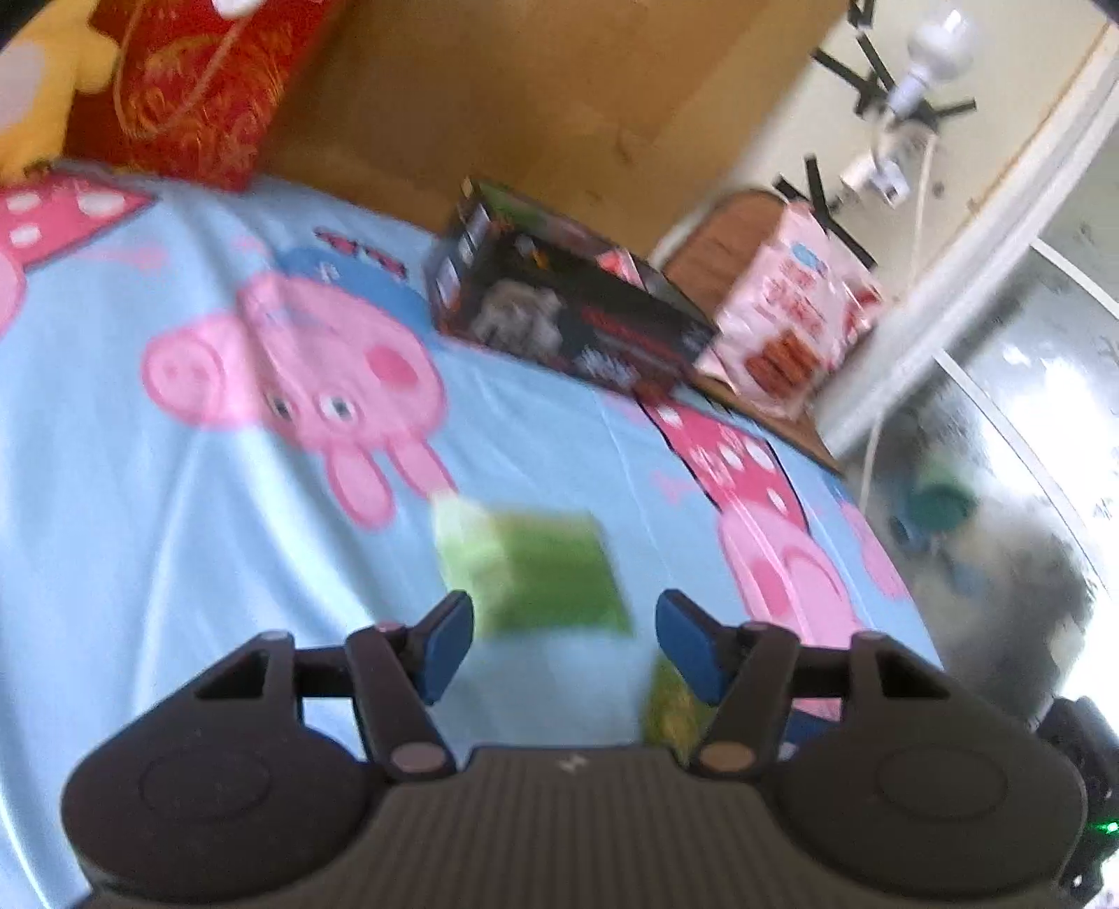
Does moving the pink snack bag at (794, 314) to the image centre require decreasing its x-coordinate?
Yes.
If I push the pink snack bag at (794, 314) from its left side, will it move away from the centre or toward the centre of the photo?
Away from the centre.
